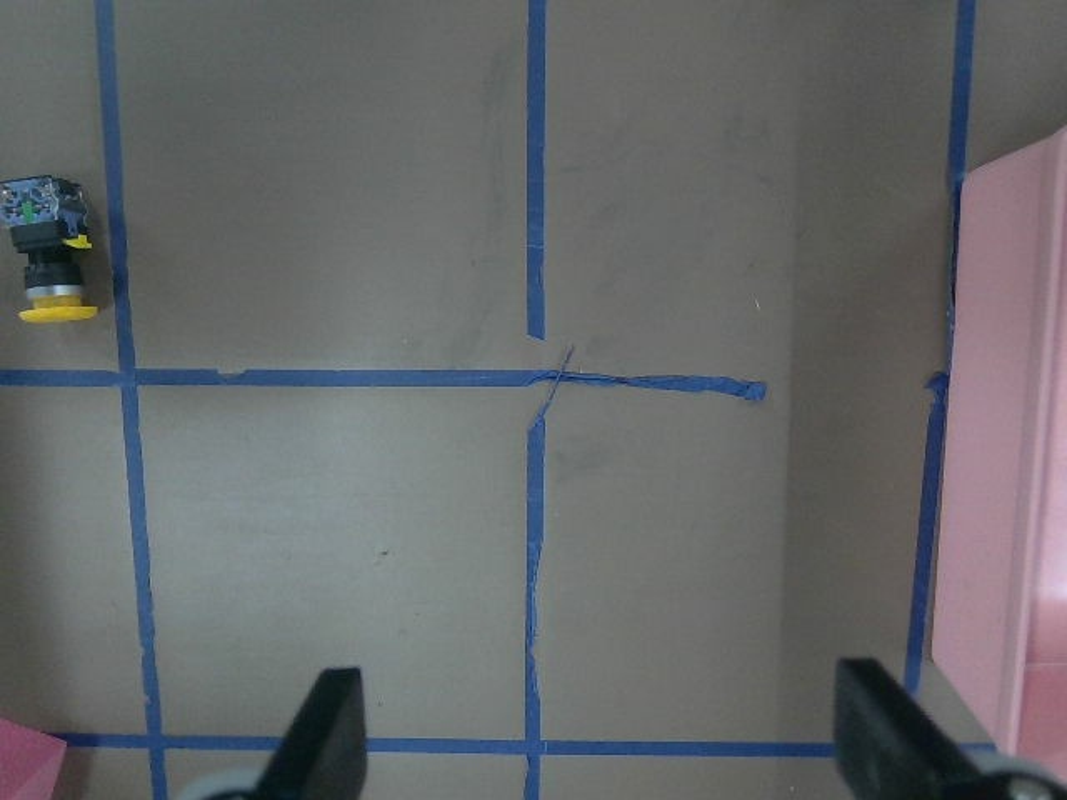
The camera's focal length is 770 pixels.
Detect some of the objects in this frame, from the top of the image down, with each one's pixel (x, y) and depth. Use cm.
pink plastic bin: [1001, 619]; 39.0 cm
pink box: [30, 760]; 47.2 cm

